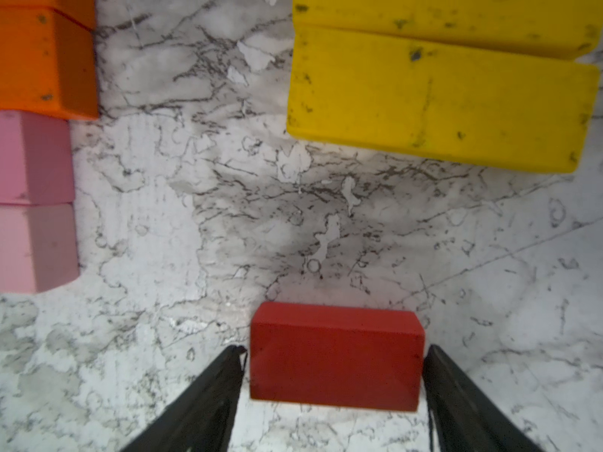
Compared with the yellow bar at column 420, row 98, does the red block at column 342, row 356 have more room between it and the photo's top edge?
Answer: yes
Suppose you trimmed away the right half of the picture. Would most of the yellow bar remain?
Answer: no
